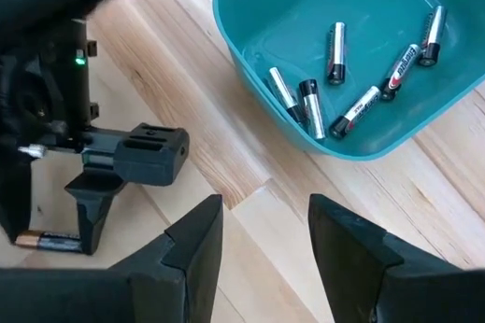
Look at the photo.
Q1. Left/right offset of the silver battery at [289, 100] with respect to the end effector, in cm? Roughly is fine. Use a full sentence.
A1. The TCP must translate sideways to align with the silver battery at [289, 100], by 3 cm right.

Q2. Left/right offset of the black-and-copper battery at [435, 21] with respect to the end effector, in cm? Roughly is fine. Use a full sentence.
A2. The TCP must translate sideways to align with the black-and-copper battery at [435, 21], by 16 cm right.

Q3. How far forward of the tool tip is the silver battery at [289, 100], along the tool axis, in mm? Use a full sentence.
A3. Depth-wise, along the approach, the silver battery at [289, 100] lies in front of the fingers by 149 mm.

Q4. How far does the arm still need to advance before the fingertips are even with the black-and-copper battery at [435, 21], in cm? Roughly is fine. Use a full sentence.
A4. The approach depth from the fingertips to the black-and-copper battery at [435, 21] is about 18 cm.

